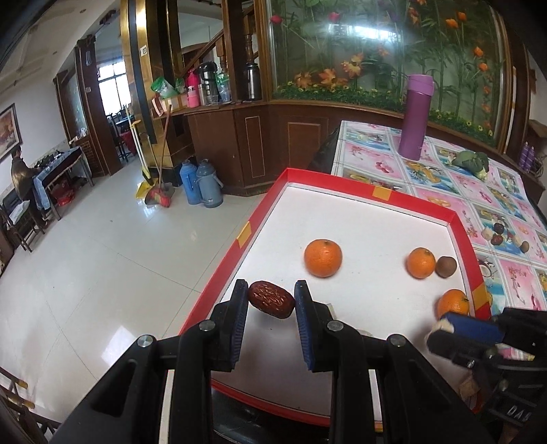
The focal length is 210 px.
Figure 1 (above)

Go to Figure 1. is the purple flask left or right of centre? Right.
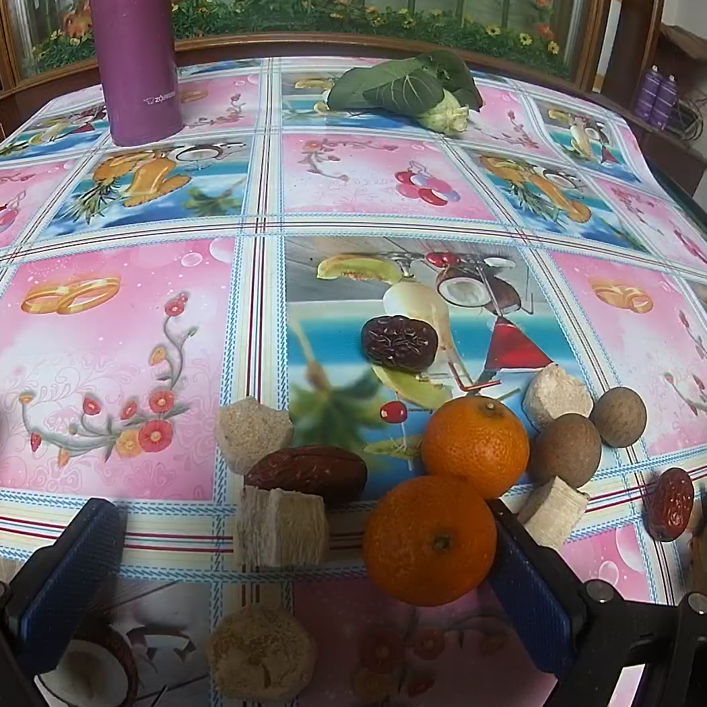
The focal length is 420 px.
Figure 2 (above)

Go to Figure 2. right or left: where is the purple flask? Left.
